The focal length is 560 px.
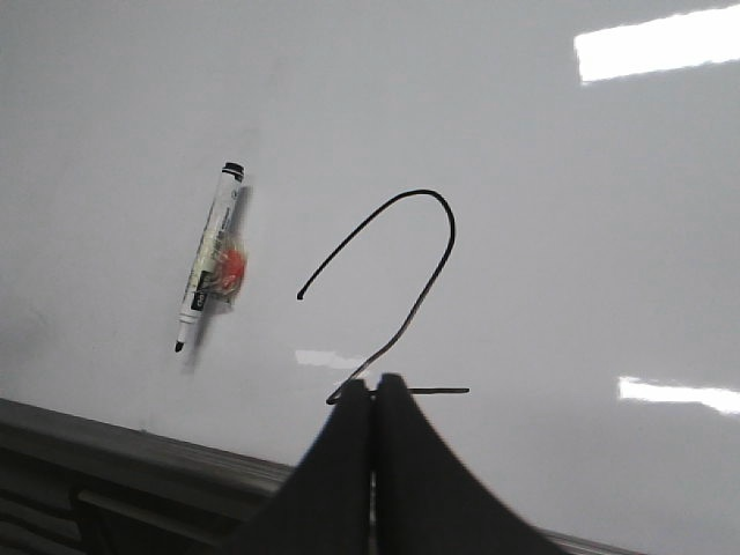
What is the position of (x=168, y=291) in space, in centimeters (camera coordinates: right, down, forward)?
(-15.9, 2.0, 43.8)

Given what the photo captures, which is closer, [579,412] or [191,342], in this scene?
[579,412]

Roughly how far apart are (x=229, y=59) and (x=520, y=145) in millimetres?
261

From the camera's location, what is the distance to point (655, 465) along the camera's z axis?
0.264 meters

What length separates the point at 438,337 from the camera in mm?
327

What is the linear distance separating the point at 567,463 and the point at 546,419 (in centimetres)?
2.2

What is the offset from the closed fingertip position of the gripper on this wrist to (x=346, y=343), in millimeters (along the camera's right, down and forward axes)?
(-19, 17, 237)

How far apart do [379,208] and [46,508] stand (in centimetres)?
49.2

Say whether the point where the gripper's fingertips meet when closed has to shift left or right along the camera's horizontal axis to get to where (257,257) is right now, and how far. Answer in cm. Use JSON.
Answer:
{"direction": "left", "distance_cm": 8.5}

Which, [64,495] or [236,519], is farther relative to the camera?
[64,495]

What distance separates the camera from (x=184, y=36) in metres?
0.495

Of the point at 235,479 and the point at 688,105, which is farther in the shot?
the point at 235,479

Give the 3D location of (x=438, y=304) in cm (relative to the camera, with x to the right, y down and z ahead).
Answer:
(3.8, 2.3, 33.2)

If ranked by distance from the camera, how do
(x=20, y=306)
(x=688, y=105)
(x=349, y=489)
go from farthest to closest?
(x=20, y=306)
(x=688, y=105)
(x=349, y=489)

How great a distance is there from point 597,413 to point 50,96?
578 mm

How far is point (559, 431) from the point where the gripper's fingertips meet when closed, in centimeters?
19.9

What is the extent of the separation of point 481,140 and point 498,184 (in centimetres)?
3.1

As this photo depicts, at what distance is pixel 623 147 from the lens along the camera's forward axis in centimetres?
30.3

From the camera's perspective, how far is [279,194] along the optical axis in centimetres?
40.9

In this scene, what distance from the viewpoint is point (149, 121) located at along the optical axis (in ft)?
1.617

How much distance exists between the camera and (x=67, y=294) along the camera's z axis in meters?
0.494

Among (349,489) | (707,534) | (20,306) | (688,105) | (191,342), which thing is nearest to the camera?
(349,489)

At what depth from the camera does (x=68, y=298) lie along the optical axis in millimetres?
492

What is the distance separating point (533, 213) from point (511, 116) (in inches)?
2.47

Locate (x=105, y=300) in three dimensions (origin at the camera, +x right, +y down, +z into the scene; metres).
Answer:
(-0.221, 0.029, 0.469)

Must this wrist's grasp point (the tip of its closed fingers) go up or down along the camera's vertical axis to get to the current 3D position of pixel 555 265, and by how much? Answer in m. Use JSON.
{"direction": "up", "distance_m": 0.032}

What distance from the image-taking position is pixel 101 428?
0.431 meters
